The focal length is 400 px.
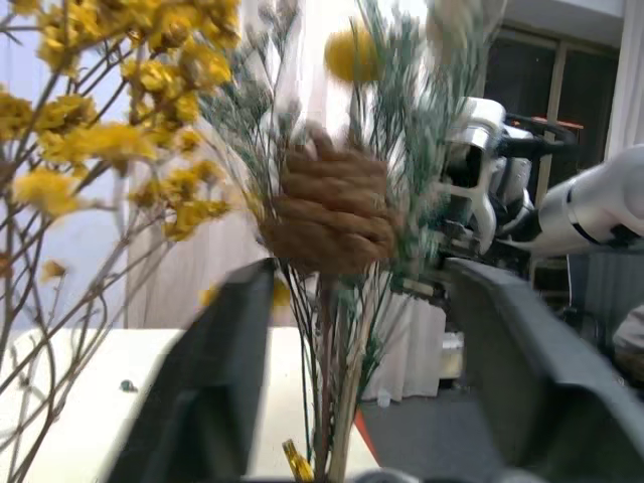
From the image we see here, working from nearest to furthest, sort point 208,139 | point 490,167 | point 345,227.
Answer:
point 345,227, point 208,139, point 490,167

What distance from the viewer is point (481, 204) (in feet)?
0.900

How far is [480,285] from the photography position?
84mm

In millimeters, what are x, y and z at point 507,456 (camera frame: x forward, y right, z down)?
(73, 35, 40)

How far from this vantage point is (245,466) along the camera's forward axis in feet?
0.249

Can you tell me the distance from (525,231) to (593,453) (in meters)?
0.287

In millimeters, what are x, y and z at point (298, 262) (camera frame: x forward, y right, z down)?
(101, -6, 5)

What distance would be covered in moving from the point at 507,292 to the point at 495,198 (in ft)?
0.830

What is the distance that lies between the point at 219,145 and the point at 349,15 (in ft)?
0.307

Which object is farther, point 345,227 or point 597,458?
point 345,227

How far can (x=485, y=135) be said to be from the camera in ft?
0.814

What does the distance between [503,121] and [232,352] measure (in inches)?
10.49

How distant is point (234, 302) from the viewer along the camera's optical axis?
78 mm

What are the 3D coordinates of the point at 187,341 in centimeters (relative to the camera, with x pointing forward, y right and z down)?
(7.1, -2.4, 1.8)

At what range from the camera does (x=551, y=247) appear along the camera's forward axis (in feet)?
1.021

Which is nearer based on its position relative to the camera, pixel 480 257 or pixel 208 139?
pixel 208 139

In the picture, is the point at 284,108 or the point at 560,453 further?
the point at 284,108

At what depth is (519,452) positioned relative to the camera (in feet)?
0.234

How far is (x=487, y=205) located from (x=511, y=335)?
22.8 centimetres

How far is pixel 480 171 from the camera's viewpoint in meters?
0.261

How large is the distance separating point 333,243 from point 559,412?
2.25 inches

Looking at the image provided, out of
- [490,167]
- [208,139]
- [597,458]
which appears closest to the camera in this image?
[597,458]

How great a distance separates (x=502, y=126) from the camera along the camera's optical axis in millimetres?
265
